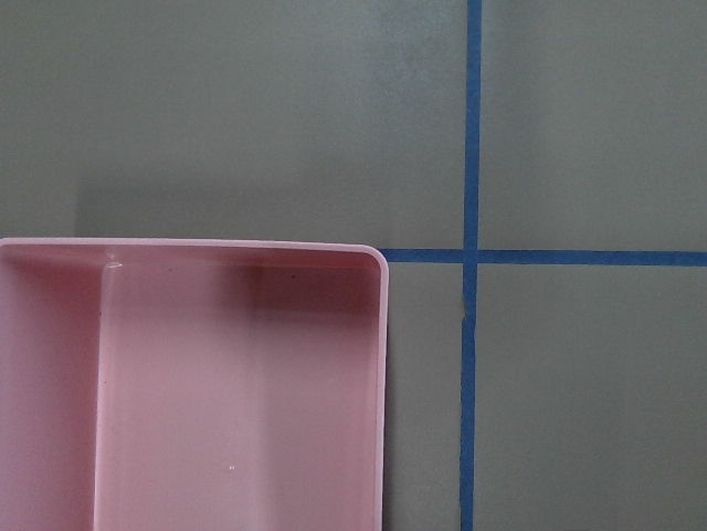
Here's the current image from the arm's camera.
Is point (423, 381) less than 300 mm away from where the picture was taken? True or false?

False.

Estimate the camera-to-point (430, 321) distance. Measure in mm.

Around 381 mm.

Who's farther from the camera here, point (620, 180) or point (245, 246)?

Point (620, 180).

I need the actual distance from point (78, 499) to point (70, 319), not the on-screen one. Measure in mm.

Around 139 mm.

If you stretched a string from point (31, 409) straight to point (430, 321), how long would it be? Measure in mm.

Around 281 mm.

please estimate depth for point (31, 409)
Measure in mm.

Around 341 mm.

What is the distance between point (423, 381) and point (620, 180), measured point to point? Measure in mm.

Around 203 mm.

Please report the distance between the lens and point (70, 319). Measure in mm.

Around 375 mm.

